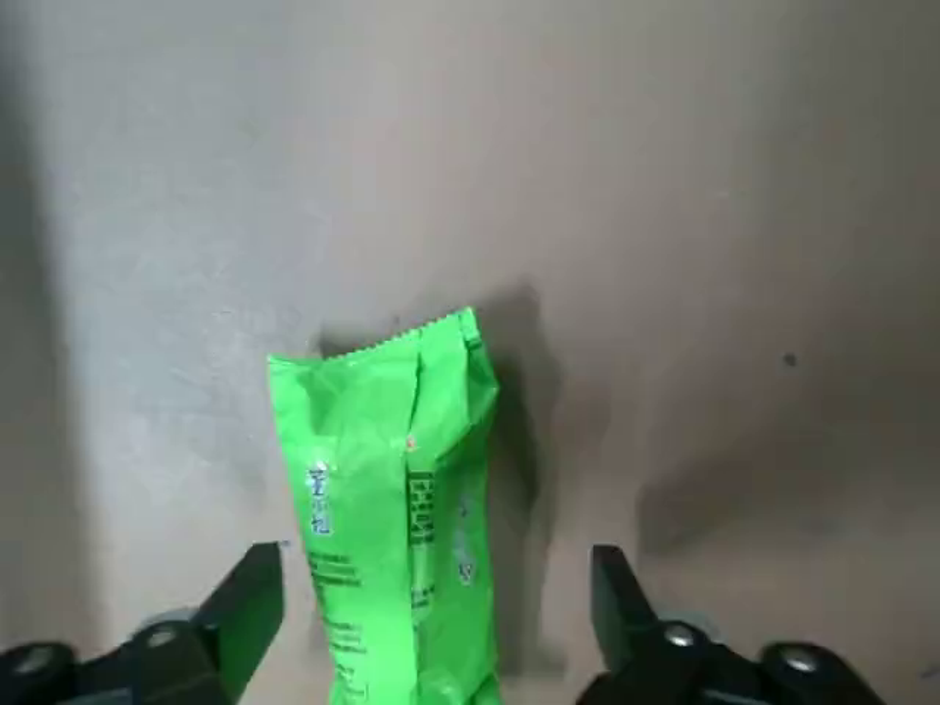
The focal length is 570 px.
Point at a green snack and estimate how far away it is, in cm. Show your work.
Position in the image: (389, 485)
Opposite edges: (303, 541), (486, 505)
Size in the image = √((486 - 303)² + (541 - 505)²) = 187 px
Actual size ≈ 4.5 cm
Depth = focal length × actual size / size in the image = 570 × 4.5 / 187 = 13.7 cm
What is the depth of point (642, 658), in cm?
9.2
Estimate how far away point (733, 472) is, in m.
0.152
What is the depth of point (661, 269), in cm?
14.4
